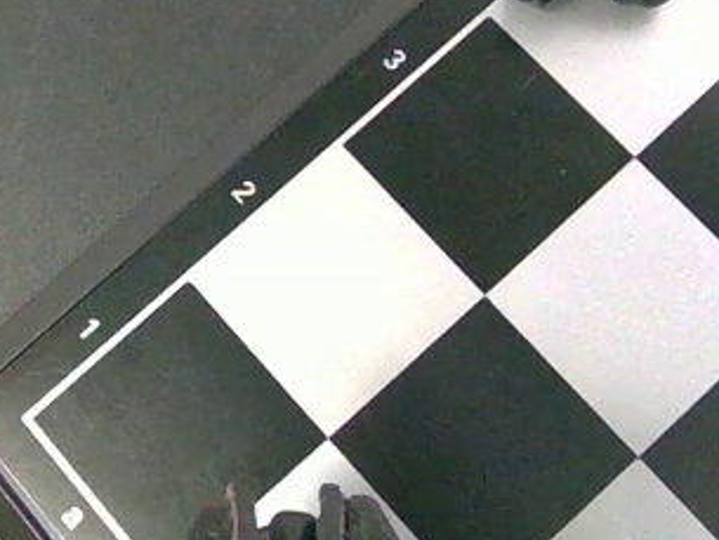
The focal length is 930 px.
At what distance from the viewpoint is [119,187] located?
0.156 m

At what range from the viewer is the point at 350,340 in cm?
13.9

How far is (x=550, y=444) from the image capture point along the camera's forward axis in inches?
5.42

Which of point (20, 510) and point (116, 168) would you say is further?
point (116, 168)

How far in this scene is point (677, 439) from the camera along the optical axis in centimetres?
13.9

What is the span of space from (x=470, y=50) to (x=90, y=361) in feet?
0.249

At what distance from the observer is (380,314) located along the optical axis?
0.139 m

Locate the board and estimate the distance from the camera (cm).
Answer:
(479, 147), 14.4 cm

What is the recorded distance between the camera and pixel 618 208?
5.64 inches

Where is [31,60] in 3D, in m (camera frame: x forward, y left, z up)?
(0.159, 0.059, 0.038)

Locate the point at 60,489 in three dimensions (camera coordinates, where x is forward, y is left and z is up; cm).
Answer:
(13.4, 4.4, -3.2)

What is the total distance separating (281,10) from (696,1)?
2.66 inches

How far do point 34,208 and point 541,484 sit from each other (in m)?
0.093

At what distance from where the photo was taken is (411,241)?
5.56 inches

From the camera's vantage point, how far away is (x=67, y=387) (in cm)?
13.6
